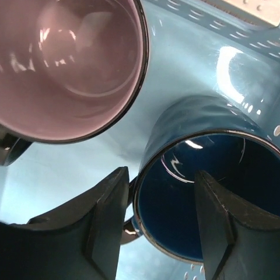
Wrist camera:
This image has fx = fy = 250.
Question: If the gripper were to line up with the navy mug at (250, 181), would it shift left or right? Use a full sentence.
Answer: Relative to the end effector, the navy mug at (250, 181) falls on the right.

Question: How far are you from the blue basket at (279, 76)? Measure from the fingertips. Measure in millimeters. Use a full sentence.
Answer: The Euclidean distance from the gripper fingertips to the blue basket at (279, 76) is 121 mm.

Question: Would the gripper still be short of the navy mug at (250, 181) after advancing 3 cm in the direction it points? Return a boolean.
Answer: false

